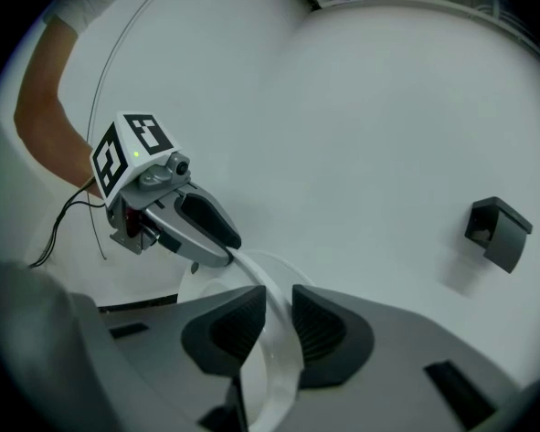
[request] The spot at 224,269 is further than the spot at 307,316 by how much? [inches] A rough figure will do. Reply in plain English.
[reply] 3 inches more distance.
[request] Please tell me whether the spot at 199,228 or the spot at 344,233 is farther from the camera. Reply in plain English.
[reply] That would be the spot at 344,233.
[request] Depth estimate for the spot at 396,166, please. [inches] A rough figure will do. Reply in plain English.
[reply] Depth: 12 inches.
